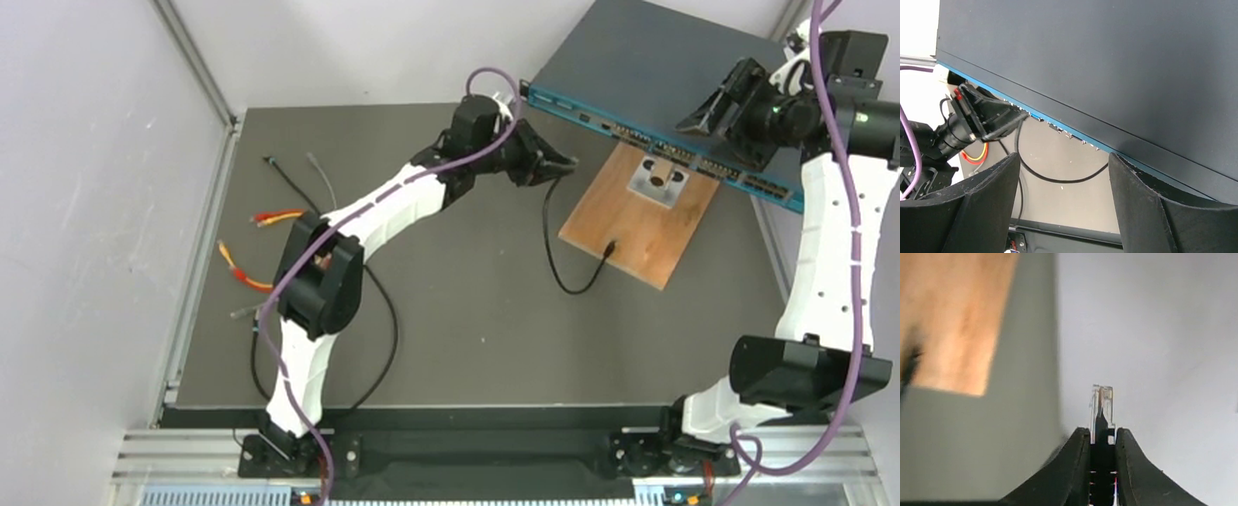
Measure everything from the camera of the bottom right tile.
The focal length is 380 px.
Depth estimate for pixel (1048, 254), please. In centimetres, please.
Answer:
53.7 centimetres.
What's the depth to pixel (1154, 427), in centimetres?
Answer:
66.5 centimetres.
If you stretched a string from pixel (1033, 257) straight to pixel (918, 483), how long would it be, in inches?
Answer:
12.0 inches.
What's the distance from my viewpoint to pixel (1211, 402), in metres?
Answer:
0.605 metres.
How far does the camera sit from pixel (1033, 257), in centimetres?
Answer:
50.1 centimetres.
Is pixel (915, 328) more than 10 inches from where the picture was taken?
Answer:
Yes.
